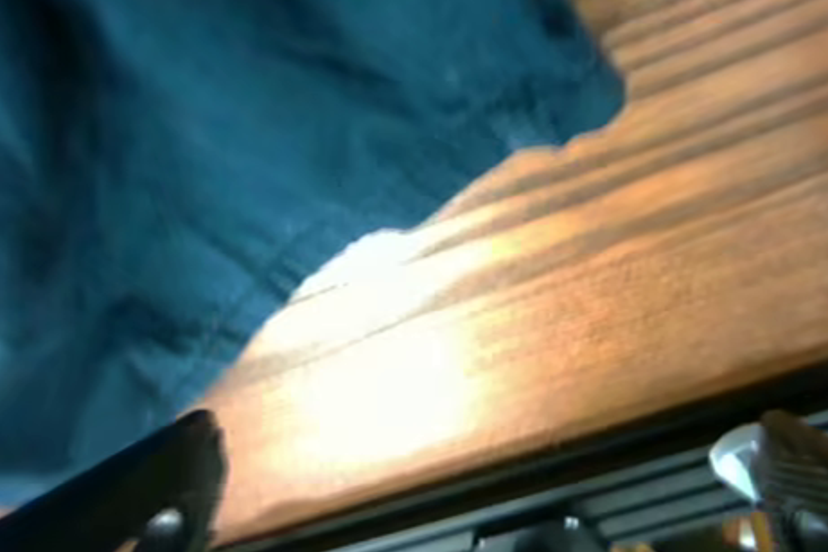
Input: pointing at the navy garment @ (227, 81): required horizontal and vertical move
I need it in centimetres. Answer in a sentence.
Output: To aim the arm at the navy garment, jog it 6.0cm to the left and 4.5cm up.
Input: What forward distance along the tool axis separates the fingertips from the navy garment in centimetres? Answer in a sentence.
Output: In the gripper's forward direction, the gap from the tips to the navy garment measures 6.4cm.
